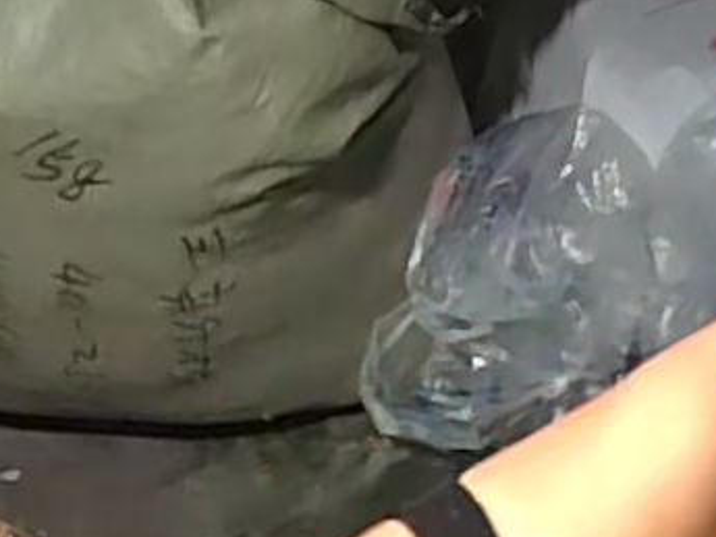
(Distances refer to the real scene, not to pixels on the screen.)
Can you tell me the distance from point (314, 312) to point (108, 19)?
0.332 metres

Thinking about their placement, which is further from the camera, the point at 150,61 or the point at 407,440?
the point at 407,440

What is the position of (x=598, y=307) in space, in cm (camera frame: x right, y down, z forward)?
(23.4, 3.9, 118.3)

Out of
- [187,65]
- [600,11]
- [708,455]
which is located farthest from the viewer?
[600,11]

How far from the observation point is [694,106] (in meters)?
1.172

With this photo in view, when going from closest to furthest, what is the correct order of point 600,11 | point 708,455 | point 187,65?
point 708,455 < point 187,65 < point 600,11

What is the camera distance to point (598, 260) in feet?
3.858

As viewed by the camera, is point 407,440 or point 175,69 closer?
point 175,69

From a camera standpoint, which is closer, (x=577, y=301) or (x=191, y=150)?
(x=191, y=150)

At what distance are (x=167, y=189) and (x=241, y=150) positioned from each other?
0.222ft

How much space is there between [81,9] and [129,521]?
50.2 cm

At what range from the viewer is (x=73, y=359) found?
3.513 ft

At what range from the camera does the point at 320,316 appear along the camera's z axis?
3.665 ft

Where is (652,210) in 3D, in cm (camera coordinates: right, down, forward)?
(28.8, -5.6, 117.9)

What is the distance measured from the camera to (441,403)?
112.8cm

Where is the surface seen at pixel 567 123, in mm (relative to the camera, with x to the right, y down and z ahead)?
(199, -138, 1148)

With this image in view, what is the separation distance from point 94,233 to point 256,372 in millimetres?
226

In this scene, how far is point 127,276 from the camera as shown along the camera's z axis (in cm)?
100.3

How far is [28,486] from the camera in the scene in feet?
4.047

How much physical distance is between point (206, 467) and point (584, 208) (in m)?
0.441

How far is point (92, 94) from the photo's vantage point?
877 mm

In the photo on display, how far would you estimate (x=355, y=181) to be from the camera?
1027 millimetres

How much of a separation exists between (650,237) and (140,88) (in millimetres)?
560
